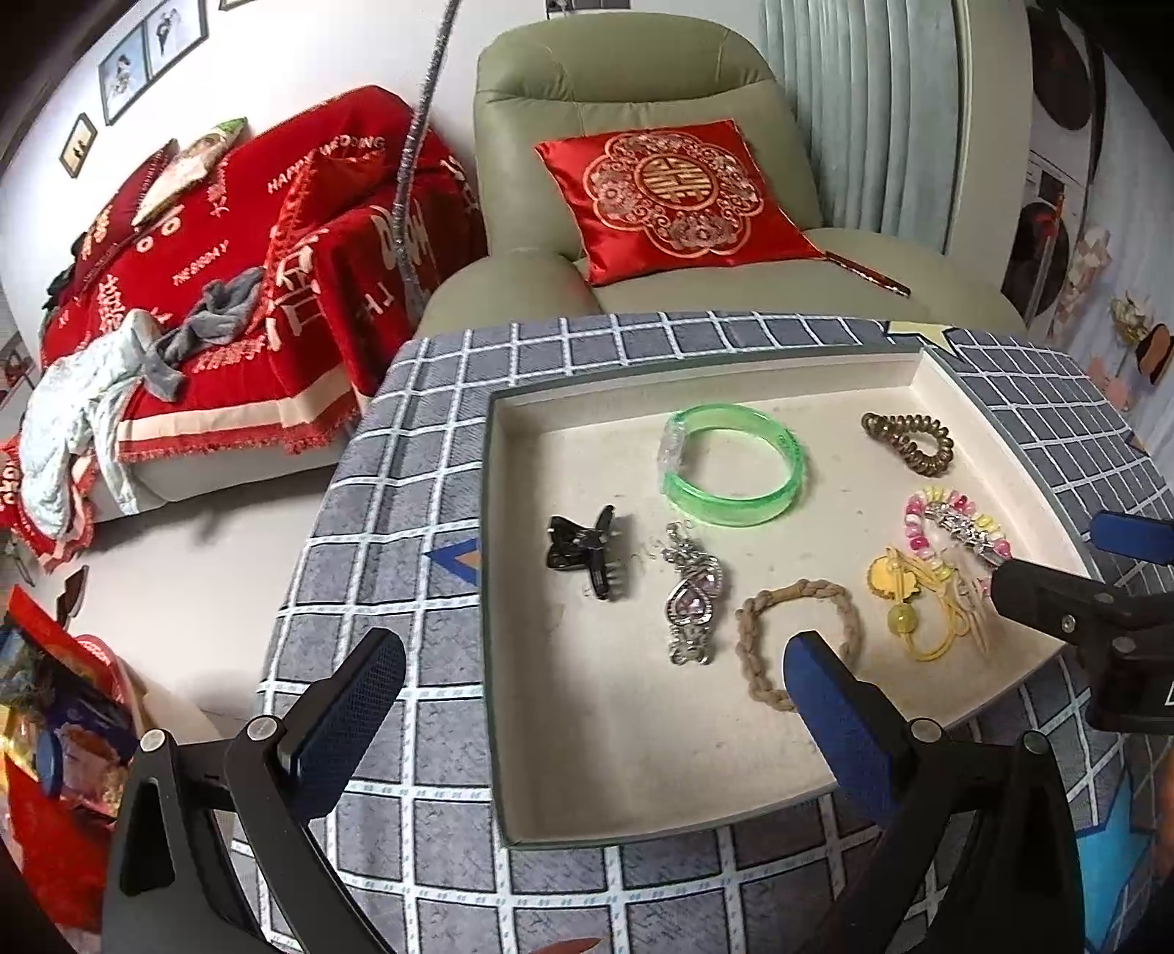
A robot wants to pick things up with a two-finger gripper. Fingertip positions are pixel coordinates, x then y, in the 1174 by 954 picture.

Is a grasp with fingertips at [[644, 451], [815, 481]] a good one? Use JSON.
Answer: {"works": true}

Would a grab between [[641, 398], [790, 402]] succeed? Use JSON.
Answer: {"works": false, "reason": "misses"}

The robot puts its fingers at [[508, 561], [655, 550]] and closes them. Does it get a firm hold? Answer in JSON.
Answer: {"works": false, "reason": "blocked"}

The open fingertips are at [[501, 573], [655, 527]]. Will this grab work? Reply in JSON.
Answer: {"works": false, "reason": "blocked"}

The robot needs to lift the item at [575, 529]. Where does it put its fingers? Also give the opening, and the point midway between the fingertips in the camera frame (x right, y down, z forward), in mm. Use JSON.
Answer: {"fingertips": [[525, 553], [636, 556]], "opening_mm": 49, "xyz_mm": [-5, 23, 195]}

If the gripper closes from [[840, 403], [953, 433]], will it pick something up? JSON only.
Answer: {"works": false, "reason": "slips"}

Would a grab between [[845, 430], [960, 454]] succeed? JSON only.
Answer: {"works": true}

